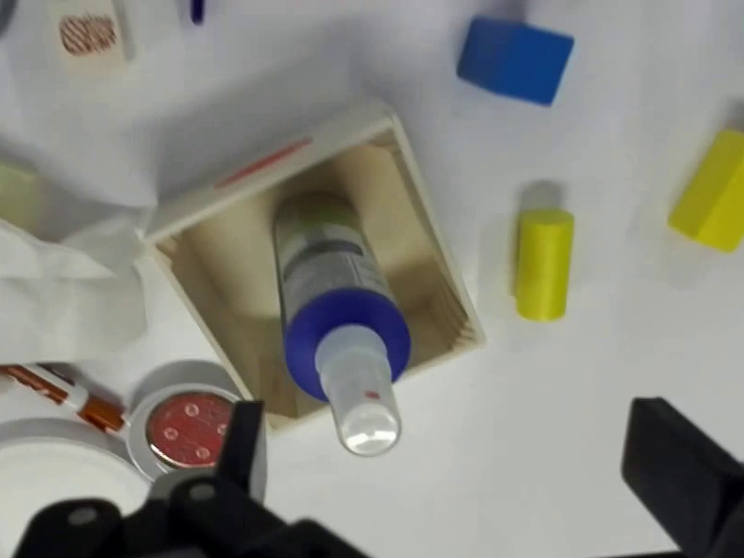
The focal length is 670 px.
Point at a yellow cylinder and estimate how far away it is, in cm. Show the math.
Pixel: (547, 223)
Opposite edges: (539, 321), (547, 210)
Size in the image = sqrt((547 - 539)^2 + (321 - 210)^2) = 111 px
Real size ≈ 6.6 cm
Depth = focal length * real size / size in the image = 670 * 6.6 / 111 = 39.8 cm
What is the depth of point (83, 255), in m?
0.348
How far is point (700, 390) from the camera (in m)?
0.477
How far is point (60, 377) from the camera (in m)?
0.407
